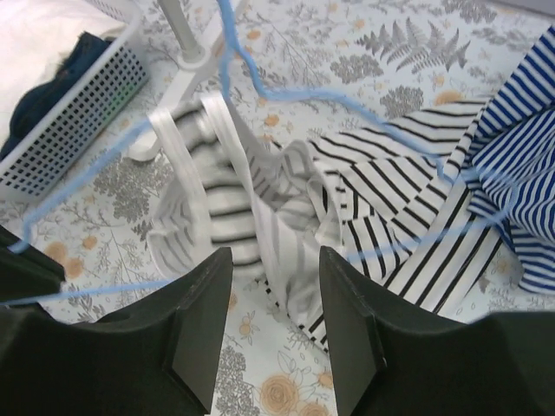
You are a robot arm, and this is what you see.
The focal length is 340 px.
Q1. would 50 cm of forward travel leave the gripper short of the perforated white basket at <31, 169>
True or false?
A1. false

Q2. Test item: indicate whether the perforated white basket is located left or right of the gripper. Answer in a sentence.
A2. In this image, the perforated white basket sits on the gripper's left.

Q3. How far the fingers are from the broad-striped garment at <513, 140>? Report lengths in cm. Answer in a sentence.
A3. The gap from the gripper tips to the broad-striped garment at <513, 140> is around 34.8 cm.

